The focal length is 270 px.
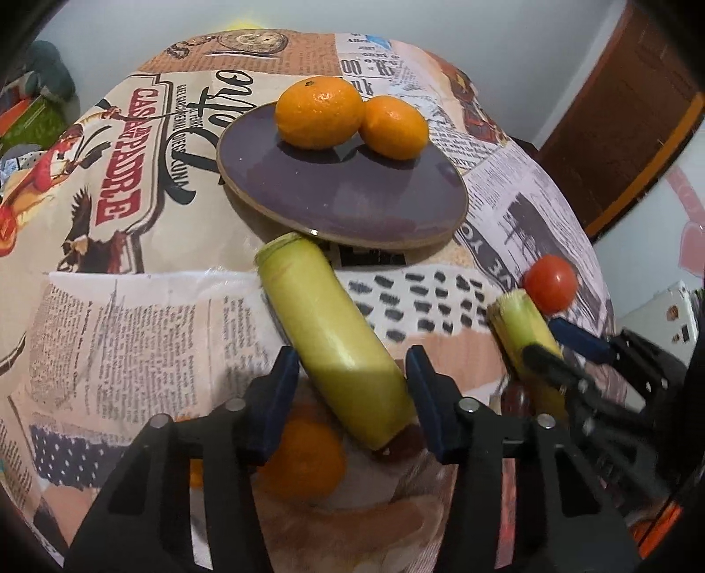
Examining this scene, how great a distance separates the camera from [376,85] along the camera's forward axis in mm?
316

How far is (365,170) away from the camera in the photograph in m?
0.201

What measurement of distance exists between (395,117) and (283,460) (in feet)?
0.746

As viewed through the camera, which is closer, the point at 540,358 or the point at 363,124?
the point at 540,358

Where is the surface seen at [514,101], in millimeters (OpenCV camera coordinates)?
(1071, -1215, 1261)

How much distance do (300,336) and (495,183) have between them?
0.253 meters

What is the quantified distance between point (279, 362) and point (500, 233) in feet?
0.685

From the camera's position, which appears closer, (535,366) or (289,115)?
(535,366)

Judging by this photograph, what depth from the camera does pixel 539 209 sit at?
0.826 ft

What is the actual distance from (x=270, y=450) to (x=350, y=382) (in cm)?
4.9

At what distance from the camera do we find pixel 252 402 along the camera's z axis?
0.248ft

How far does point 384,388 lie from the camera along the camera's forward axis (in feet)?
0.351

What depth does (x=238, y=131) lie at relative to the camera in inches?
6.64

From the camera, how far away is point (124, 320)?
0.112 m

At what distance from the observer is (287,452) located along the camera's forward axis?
88mm

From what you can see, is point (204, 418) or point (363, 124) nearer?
point (204, 418)

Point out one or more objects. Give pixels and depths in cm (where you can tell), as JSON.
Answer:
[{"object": "tomato", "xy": [551, 283], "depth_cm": 16.8}, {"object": "purple plate", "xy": [361, 207], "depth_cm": 17.7}, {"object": "wooden door", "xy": [626, 132]}]

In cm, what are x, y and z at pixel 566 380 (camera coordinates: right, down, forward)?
(11.8, 5.4, 10.9)
